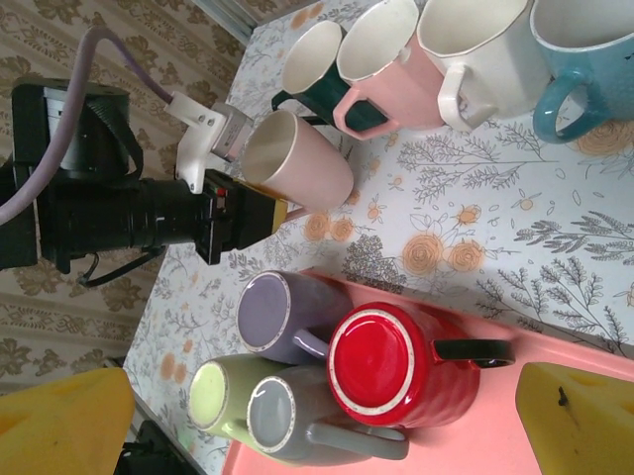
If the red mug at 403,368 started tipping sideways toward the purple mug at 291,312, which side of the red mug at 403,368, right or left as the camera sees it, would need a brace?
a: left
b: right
a: left
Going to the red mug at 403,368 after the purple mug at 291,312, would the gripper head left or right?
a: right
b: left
a: right
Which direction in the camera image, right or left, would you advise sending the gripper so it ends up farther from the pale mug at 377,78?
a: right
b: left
b: left
